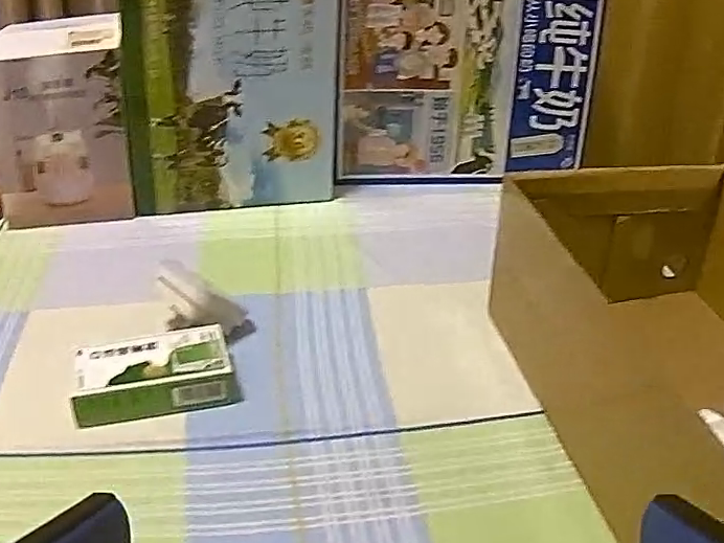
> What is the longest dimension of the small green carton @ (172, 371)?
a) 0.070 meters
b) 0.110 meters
b) 0.110 meters
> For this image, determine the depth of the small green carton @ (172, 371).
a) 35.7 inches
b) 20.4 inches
b) 20.4 inches
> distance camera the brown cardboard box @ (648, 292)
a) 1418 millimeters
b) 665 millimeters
b) 665 millimeters
